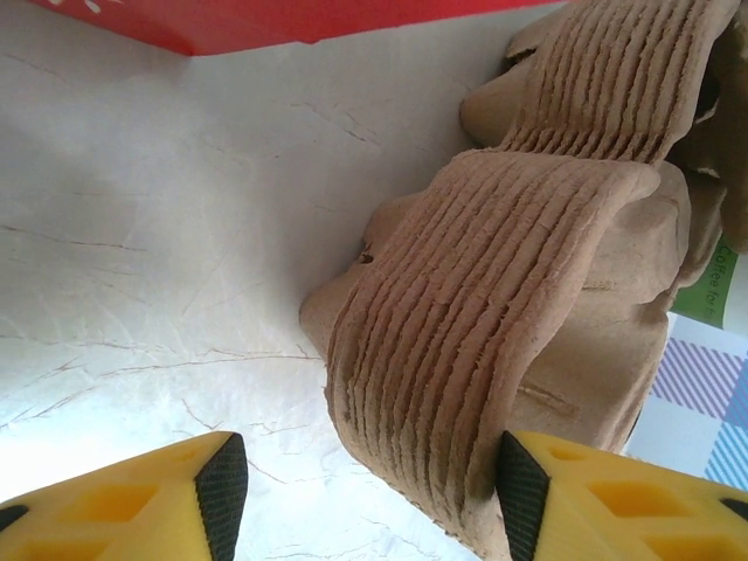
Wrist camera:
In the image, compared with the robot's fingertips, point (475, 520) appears lower.
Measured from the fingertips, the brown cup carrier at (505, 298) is 42 millimetres away.
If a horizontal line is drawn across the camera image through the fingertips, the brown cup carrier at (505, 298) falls above it.
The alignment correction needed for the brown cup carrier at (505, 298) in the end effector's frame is 28 millimetres to the right and 28 millimetres up.
